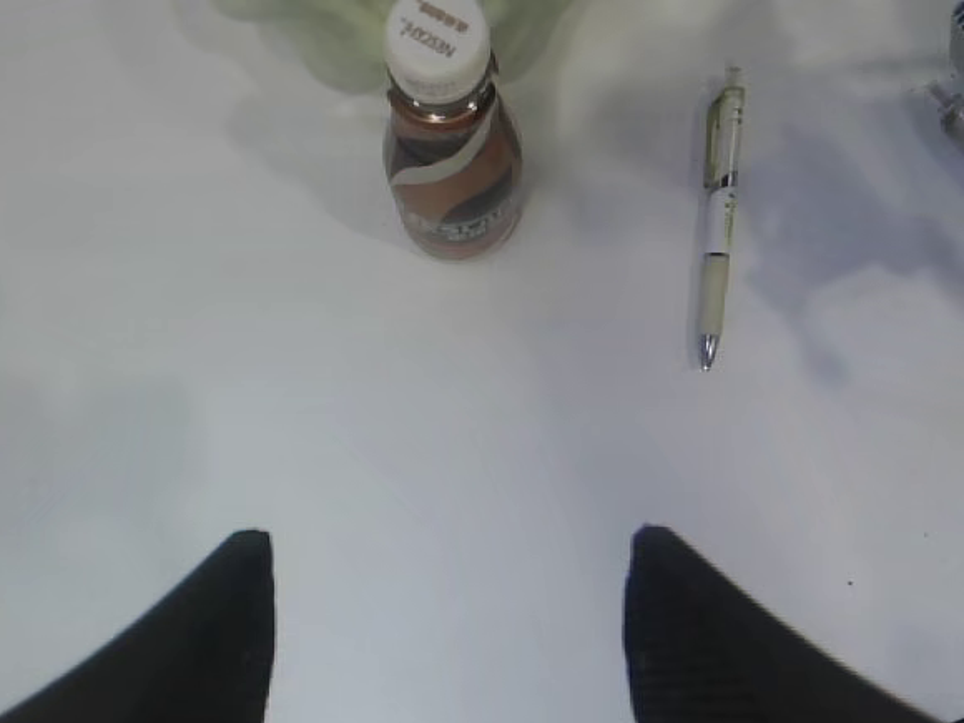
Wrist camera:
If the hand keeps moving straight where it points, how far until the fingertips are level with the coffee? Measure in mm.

205 millimeters

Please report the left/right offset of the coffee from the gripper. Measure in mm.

right: 2 millimeters

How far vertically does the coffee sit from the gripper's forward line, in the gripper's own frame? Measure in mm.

up: 35 millimeters

